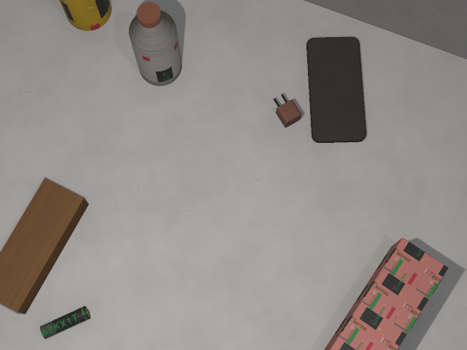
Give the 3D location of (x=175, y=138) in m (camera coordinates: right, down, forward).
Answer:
(-0.083, -0.052, 1.092)

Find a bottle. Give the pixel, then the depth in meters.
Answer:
[155,44], 0.989 meters

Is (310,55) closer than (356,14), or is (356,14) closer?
(310,55)

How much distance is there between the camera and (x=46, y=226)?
1019mm

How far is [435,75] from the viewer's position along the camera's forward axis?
1.119 metres

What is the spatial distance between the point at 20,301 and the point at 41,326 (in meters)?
0.045

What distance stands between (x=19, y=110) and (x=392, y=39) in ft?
1.830

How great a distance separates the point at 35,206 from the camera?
3.364ft

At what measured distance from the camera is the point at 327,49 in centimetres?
112.0

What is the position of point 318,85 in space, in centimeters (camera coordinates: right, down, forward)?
(12.3, -13.0, 110.5)

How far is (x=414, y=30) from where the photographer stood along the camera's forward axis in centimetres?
199.6

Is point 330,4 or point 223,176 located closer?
point 223,176

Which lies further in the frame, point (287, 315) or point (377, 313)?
point (287, 315)

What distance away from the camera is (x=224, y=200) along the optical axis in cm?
106.9

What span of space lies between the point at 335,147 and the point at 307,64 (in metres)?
0.132

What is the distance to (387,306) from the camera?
960mm

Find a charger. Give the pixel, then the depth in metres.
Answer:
[287,112], 1.075 metres

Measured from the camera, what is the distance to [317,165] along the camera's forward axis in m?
1.083

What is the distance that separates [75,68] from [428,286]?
1.918ft
